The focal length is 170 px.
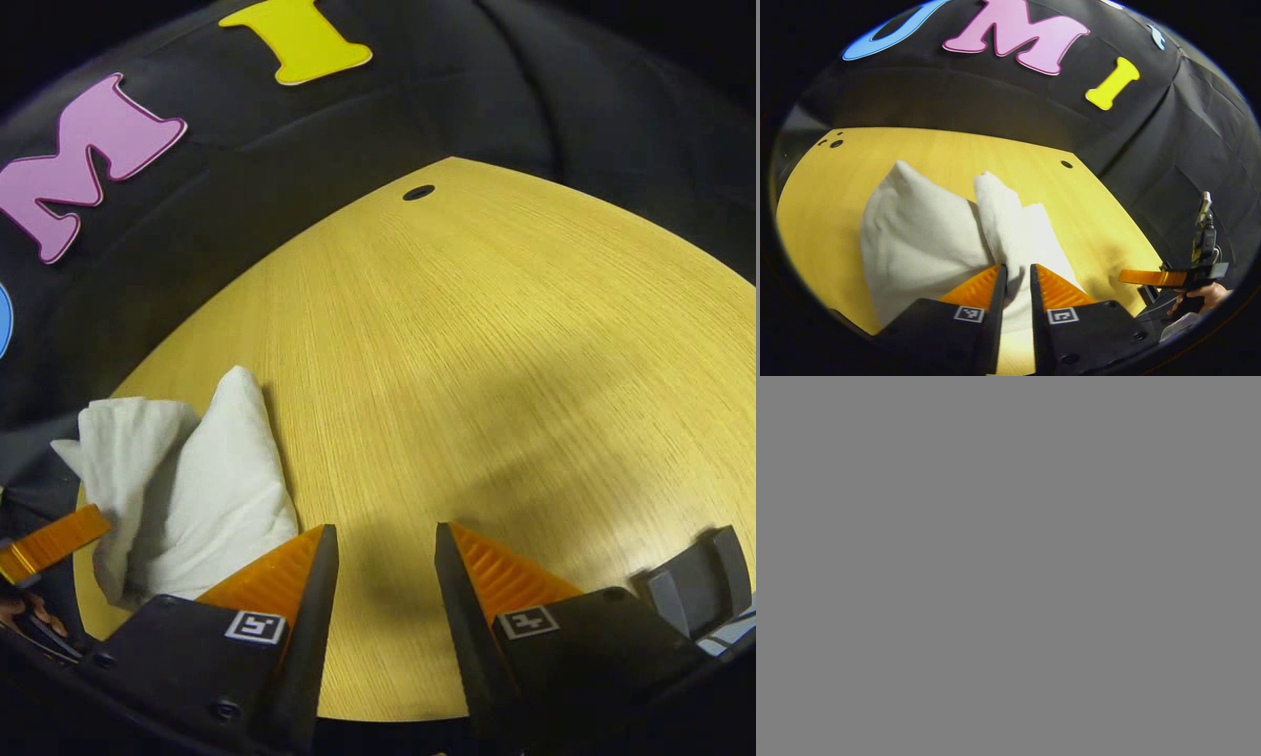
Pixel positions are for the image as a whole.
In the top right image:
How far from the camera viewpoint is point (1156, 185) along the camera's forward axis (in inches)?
19.89

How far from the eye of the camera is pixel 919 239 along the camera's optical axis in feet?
0.499

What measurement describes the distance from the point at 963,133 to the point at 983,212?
446mm

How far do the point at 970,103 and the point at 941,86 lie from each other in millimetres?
106

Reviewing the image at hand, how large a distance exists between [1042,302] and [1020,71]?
49.8 centimetres

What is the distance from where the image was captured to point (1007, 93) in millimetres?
403

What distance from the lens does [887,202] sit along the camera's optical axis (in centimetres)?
17.4

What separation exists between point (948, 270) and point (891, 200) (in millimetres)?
123

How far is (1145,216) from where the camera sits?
64.6 centimetres

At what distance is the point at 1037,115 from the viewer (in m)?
0.496

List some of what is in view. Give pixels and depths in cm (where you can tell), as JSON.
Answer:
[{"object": "white trousers", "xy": [933, 239], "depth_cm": 15.0}, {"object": "yellow wooden table", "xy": [843, 172]}]

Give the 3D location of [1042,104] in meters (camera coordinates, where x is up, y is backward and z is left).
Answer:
(0.297, -0.454, -0.096)

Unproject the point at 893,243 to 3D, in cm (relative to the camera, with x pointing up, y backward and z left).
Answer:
(-7.1, -14.7, 13.5)

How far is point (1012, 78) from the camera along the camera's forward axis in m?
0.355

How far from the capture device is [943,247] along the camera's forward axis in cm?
14.8

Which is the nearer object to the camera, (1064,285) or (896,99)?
(1064,285)

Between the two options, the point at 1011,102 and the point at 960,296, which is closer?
the point at 960,296

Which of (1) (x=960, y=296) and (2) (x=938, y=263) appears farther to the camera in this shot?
(2) (x=938, y=263)
